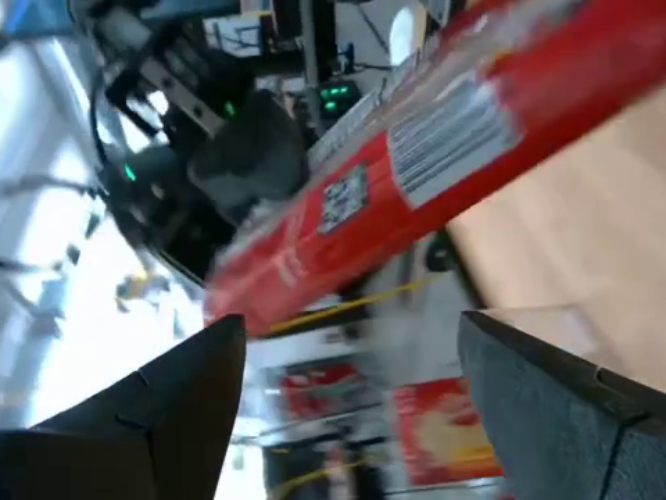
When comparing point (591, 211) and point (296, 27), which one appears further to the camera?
point (296, 27)

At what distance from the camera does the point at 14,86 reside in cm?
349.1

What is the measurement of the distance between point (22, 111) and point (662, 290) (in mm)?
4391

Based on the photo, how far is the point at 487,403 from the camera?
0.094 m

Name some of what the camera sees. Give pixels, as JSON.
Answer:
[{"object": "bag", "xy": [428, 153]}]

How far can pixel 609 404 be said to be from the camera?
0.062 m

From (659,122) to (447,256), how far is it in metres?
0.400

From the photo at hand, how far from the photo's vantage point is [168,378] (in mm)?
69

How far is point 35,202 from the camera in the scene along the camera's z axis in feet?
11.439

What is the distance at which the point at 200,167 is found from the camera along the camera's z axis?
224 mm

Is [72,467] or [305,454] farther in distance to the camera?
[305,454]

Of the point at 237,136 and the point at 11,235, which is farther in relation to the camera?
the point at 11,235

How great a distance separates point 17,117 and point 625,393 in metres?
4.407

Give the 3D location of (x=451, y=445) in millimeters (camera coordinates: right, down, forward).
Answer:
(121, 200, 461)

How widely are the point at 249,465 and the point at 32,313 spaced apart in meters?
1.965

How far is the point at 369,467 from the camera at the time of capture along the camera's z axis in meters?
2.993

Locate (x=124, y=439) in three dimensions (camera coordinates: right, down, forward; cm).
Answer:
(-2.4, 2.2, 5.1)

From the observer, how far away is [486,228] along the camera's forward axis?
0.570m
